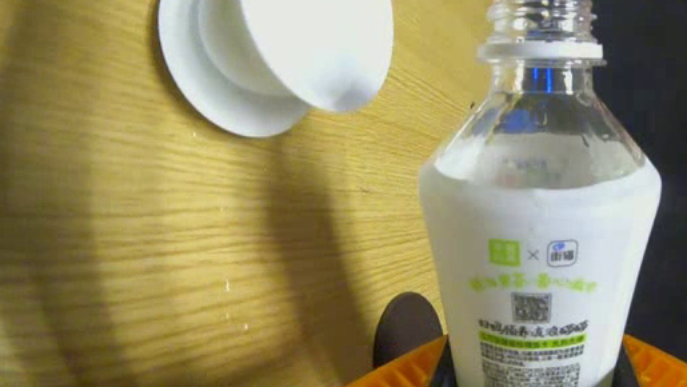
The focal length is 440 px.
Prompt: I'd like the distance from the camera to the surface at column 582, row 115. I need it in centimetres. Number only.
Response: 8.1

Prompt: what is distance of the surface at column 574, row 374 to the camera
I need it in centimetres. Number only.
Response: 9.0

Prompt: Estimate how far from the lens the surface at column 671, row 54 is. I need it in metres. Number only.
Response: 0.435

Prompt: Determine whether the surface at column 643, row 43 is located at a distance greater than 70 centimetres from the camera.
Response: nope

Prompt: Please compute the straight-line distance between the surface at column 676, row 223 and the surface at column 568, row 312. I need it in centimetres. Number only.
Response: 50.9

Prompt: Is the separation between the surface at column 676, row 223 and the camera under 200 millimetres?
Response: nope

